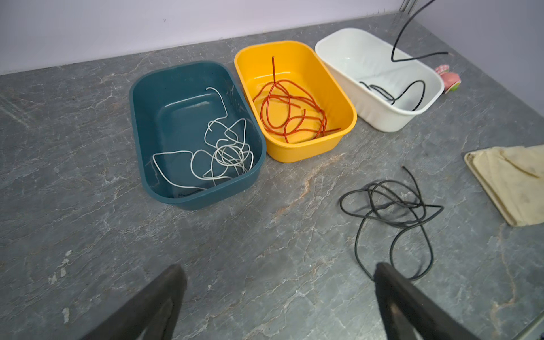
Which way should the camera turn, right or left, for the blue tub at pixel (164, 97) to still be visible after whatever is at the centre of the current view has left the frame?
left
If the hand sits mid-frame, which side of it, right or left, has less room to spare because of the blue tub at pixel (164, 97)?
left
